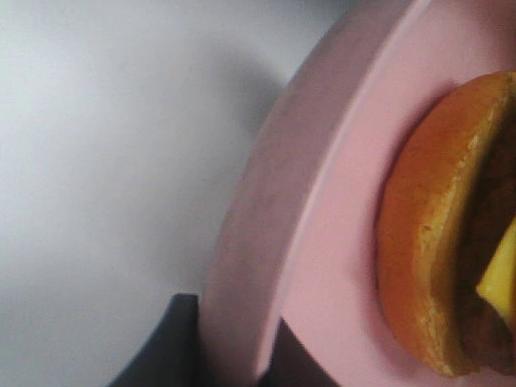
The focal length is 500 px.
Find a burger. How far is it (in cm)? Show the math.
Position in the image: (437, 252)
Opposite edges: (450, 376), (460, 86)
Apparent size = sqrt((460 - 450)**2 + (376 - 86)**2) = 290 px
Physical size ~ 8.9 cm
Distance = focal length * physical size / apparent size = 500 * 8.9 / 290 = 15.3 cm
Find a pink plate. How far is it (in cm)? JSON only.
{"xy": [318, 242], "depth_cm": 14.0}
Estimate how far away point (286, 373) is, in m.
0.083
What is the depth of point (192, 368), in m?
0.095
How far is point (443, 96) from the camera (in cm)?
16.1
